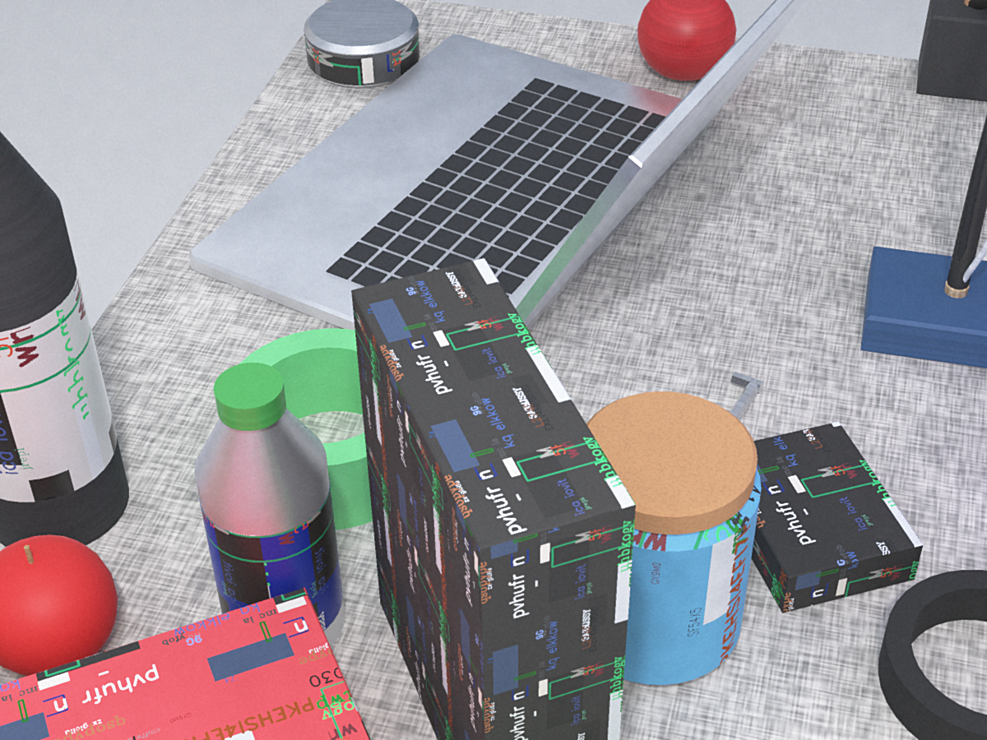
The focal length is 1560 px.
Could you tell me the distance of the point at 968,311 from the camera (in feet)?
2.98

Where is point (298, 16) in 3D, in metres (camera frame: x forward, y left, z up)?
(2.813, 0.351, 0.637)

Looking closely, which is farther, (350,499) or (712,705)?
(350,499)

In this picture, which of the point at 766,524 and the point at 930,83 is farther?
the point at 930,83

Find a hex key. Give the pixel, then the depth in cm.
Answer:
[747, 395], 88.7 cm

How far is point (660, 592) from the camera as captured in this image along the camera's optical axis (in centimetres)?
69.3

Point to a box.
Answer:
(490, 515)

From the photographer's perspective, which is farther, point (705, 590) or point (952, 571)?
point (952, 571)

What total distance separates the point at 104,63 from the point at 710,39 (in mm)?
1814

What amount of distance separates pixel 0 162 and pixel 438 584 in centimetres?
27.0

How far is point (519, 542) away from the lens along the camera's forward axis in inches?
21.53

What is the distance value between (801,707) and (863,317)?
0.975 ft

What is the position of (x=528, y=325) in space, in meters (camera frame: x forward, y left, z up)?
(0.938, -0.021, 0.027)

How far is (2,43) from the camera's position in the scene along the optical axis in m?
2.75

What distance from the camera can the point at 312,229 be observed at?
1.00m

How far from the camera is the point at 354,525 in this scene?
0.82m

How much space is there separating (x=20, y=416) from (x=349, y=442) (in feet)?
0.53

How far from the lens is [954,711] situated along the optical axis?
70.2 cm

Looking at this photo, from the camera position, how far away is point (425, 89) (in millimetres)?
1128
